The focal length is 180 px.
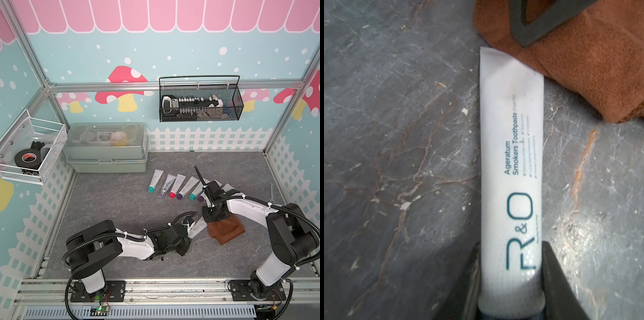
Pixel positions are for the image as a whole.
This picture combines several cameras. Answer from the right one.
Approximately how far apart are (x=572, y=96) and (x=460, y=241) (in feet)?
0.397

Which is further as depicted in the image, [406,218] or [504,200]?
[406,218]

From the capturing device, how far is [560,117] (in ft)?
0.405

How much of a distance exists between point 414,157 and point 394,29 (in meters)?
0.093

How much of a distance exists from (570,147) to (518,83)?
2.14 inches

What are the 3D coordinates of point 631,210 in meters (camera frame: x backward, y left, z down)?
(-0.107, -0.098, 0.032)

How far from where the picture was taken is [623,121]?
10.9 cm

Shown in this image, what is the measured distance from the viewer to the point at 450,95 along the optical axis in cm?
12.5

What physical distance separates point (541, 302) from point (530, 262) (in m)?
0.014

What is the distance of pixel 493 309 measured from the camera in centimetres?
7.2

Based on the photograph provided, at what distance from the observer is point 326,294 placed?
0.096 metres

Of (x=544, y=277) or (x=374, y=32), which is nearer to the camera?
(x=544, y=277)

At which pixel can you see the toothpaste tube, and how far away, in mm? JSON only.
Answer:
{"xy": [511, 155], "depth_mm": 94}

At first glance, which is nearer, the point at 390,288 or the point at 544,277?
the point at 544,277

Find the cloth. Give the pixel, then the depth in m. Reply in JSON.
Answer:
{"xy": [599, 64], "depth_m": 0.100}

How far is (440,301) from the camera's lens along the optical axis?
0.309ft

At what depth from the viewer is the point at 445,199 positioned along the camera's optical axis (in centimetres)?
10.7

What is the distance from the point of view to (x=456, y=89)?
126 mm

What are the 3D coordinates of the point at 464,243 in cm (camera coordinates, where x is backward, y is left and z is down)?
(-10.1, 1.0, 4.2)
